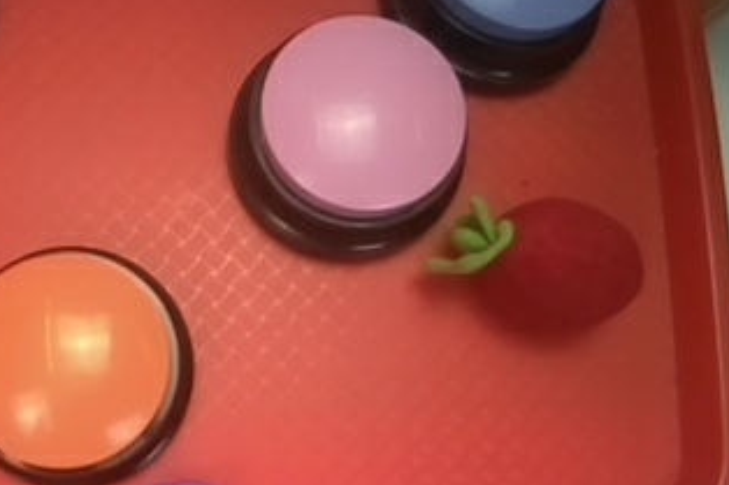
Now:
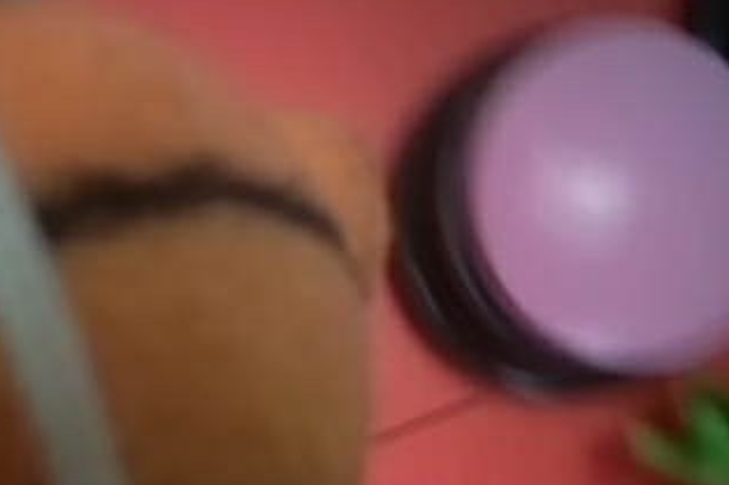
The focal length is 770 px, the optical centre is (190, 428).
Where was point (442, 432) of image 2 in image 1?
[324, 307]
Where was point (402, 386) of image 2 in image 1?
[288, 285]
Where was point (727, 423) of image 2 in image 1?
[483, 230]
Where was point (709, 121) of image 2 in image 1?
[402, 60]
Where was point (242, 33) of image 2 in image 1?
[118, 104]
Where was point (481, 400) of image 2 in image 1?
[342, 279]
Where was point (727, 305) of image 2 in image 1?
[451, 159]
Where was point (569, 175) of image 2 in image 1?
[327, 117]
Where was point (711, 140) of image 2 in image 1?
[406, 70]
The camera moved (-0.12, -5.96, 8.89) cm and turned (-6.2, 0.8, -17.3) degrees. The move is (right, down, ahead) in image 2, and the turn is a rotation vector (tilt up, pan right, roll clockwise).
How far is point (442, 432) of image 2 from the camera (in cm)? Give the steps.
Match in image 1: (324, 307)
Lens distortion: small
Corrected for the turn = (324, 307) rotated by (6.2, -0.8, 17.3) degrees = (359, 267)
Shift in y = 267 − 432 = -165 px
Pixels from centre = 267 − 428 = -161 px
Depth = (focal length × move down − pixels from centre × move ahead) ÷ shift = (770 × (-5.96) − (-161) × 8.89) ÷ (-165) = (-4589.2 − (-1431.29)) ÷ (-165) = -3157.91 ÷ (-165) = 19.1 cm
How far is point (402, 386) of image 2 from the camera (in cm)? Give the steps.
Match in image 1: (288, 285)
Lens distortion: small
Corrected for the turn = (288, 285) rotated by (6.2, -0.8, 17.3) degrees = (331, 234)
Shift in y = 234 − 386 = -152 px
Pixels from centre = 234 − 428 = -194 px
Depth = (focal length × move down − pixels from centre × move ahead) ÷ shift = (770 × (-5.96) − (-194) × 8.89) ÷ (-152) = (-4589.2 − (-1724.66)) ÷ (-152) = -2864.54 ÷ (-152) = 18.8 cm
